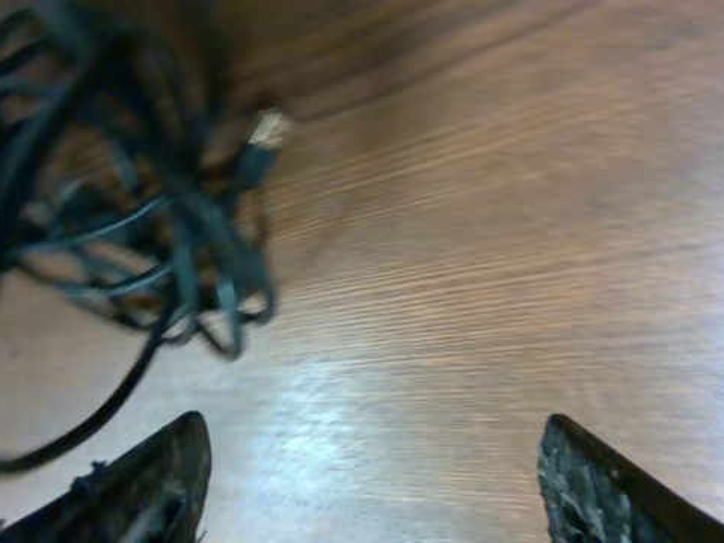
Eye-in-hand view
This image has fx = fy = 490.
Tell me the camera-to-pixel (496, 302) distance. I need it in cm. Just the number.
17.8

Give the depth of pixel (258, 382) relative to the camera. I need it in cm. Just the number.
25.1

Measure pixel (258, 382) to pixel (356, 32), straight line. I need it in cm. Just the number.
17.0

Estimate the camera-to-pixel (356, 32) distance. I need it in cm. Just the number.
16.2

